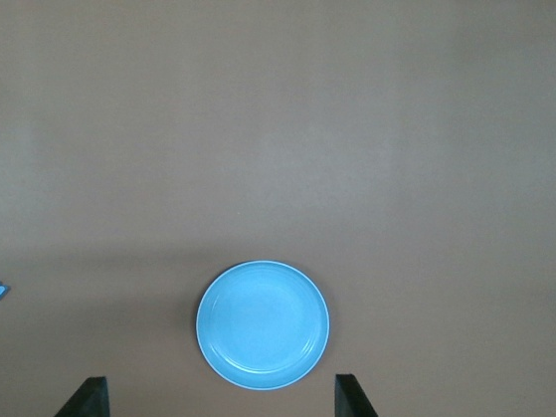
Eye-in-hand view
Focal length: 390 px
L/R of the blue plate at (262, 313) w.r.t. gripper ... right
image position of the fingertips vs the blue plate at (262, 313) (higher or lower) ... lower
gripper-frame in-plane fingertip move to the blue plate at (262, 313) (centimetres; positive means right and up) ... [3.6, -9.9]
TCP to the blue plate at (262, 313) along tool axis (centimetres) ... 40.8
